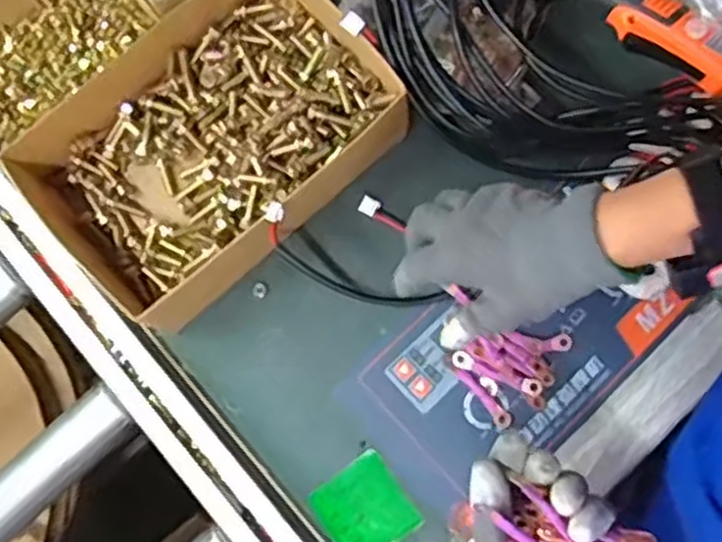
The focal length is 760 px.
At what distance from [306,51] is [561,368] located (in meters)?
0.32

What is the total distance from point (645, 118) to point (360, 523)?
36.3 centimetres

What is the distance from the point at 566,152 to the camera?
0.57m

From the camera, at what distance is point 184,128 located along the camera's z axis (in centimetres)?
62.3

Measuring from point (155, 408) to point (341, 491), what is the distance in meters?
0.17

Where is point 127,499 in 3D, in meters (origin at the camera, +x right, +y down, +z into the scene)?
(-0.321, 0.316, 1.119)

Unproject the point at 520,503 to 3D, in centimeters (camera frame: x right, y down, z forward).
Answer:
(9.9, 14.2, 46.9)

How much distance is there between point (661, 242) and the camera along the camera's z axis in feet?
1.35

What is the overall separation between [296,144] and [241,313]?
0.452 feet

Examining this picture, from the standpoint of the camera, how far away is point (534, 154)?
582 millimetres

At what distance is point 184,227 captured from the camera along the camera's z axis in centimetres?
61.0

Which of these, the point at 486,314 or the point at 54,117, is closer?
the point at 486,314

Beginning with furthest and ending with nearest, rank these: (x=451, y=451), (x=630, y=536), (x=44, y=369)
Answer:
(x=44, y=369)
(x=451, y=451)
(x=630, y=536)

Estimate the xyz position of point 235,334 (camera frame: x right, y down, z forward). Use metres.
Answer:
(-0.095, 0.048, 0.605)

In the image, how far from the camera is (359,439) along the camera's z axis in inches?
22.94

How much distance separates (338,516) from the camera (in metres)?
0.57

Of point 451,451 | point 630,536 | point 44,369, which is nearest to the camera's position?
point 630,536

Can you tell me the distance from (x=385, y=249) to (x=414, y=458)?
0.520ft

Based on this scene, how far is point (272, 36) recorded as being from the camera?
0.62 metres

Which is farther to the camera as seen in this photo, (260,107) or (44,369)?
(44,369)

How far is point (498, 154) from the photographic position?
0.59 m

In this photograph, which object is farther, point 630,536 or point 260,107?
point 260,107

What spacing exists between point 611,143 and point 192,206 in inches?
12.96
